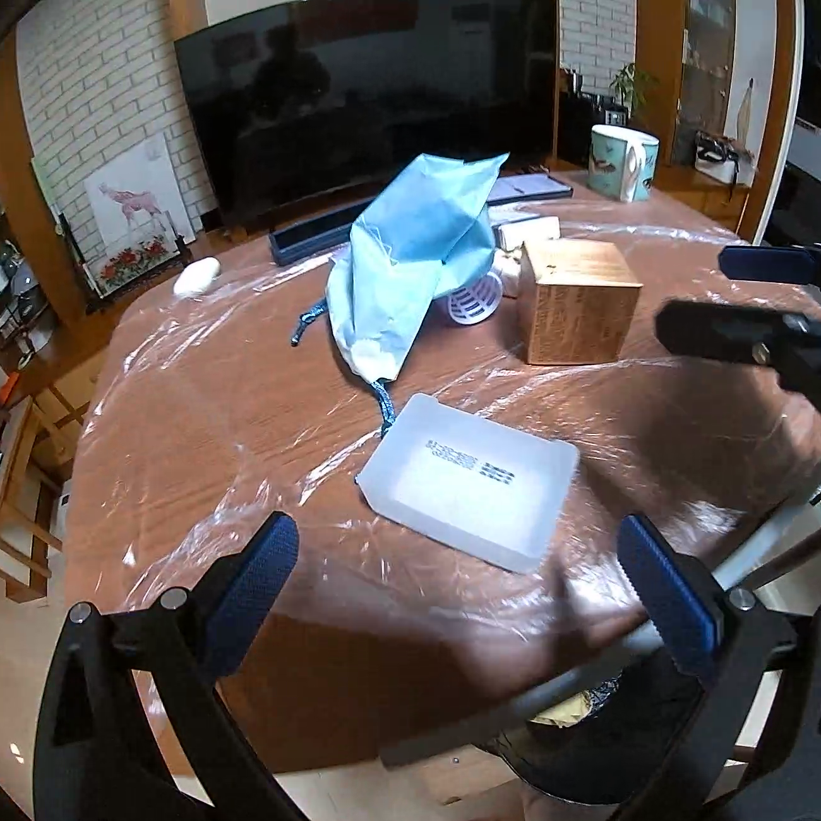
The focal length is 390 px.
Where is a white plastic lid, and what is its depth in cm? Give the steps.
Location: (469, 483)
Edges: (376, 448), (559, 514)
Span in pixels = sqrt((559 - 376)^2 + (514 - 448)^2) = 195 px
Real span: about 7.9 cm
Depth = focal length * real span / span in pixels = 390 * 7.9 / 195 = 15.8 cm
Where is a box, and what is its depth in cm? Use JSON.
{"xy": [576, 303], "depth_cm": 18.2}
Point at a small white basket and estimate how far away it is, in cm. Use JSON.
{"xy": [474, 303], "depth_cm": 23.3}
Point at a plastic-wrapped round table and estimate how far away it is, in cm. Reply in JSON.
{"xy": [206, 404], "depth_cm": 21.5}
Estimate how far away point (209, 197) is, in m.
1.164
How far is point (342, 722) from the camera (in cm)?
11.1
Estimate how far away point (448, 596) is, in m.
0.144
